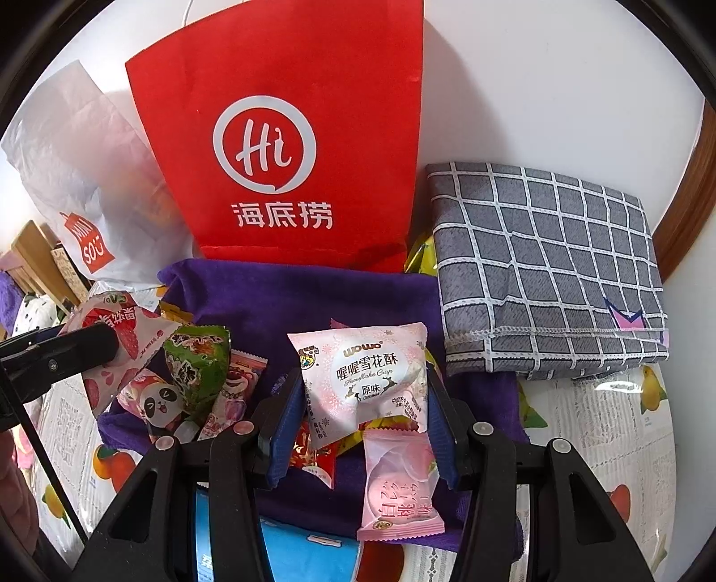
ok so the point at (270, 278) and the point at (525, 298), which one is further away from the camera in this shot
the point at (270, 278)

Is the camera more than 250 millimetres away from the point at (403, 401)? (yes/no)
no

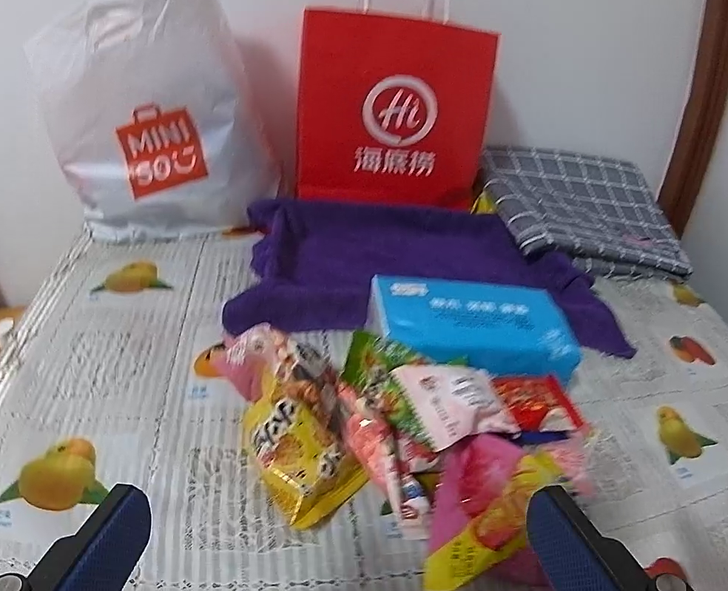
ok so the point at (173, 110) and the point at (451, 7), which one is further away from the camera in this shot
the point at (451, 7)

Is the camera more than 500 millimetres away from the point at (402, 546)? (yes/no)
no

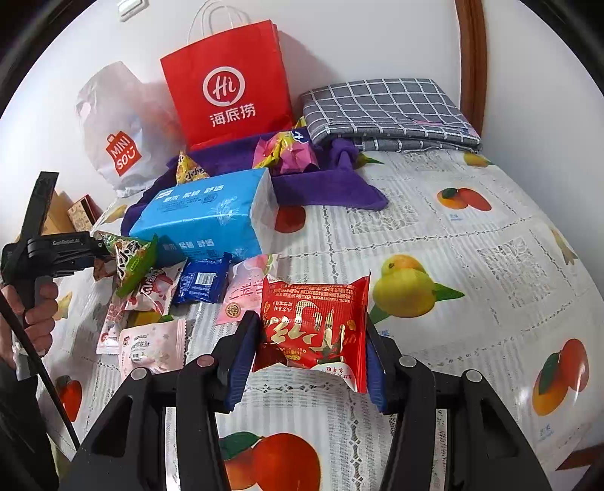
ok so the point at (353, 137) and the point at (407, 272), which one is further away from the camera in this shot
the point at (353, 137)

Is the camera more than 100 millimetres away from the point at (374, 207)? (yes/no)
yes

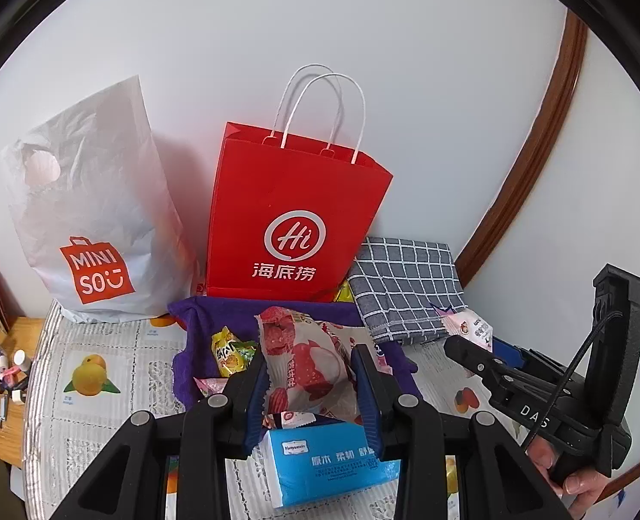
ok so the point at (314, 212) and the point at (508, 332), which one is further away from the camera in this shot
the point at (508, 332)

Is the camera more than 170 millimetres away from the point at (398, 94)? (yes/no)
yes

